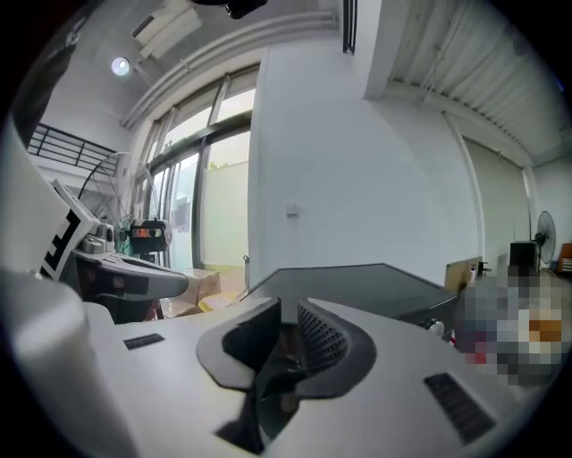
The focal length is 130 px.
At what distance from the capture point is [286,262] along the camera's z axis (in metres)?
1.08

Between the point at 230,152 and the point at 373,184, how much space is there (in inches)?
69.55

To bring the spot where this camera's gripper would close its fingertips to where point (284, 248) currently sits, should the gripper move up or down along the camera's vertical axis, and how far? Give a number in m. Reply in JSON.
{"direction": "down", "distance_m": 0.093}

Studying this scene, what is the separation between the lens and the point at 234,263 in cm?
152.2

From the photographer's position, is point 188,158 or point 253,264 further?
point 188,158

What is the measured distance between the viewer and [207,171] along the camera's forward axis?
65.68 inches

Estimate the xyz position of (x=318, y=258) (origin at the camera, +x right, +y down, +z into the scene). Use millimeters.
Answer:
(210, 224, 1030)

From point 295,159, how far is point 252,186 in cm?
44.7

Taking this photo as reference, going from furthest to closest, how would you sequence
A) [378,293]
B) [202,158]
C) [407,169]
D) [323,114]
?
[202,158]
[323,114]
[407,169]
[378,293]

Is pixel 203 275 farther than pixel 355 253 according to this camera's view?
Yes

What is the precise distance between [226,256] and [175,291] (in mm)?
1592

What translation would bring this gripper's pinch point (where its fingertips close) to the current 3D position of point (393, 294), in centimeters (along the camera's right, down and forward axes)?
(29.0, 12.6, 19.6)

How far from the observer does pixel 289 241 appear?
108.1cm

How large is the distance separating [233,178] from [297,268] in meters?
1.39

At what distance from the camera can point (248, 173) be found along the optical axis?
1.17 meters

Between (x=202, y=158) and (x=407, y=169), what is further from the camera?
(x=202, y=158)

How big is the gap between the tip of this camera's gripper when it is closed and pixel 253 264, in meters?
1.07

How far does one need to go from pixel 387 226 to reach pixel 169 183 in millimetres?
3039

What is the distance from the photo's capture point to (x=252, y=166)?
116.5 centimetres

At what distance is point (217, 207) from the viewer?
159.8cm

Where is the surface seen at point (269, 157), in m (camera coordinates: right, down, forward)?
(-0.205, -0.667, 1.150)

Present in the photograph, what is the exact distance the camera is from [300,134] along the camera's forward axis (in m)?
1.10

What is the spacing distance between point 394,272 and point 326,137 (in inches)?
46.12

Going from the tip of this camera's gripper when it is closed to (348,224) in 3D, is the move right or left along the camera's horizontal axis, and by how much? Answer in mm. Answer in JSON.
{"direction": "right", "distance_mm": 443}

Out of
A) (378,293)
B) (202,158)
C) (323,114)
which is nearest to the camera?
(378,293)

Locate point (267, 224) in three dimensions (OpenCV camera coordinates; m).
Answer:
(-0.202, -0.052, 1.123)

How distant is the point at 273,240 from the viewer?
110.6 cm
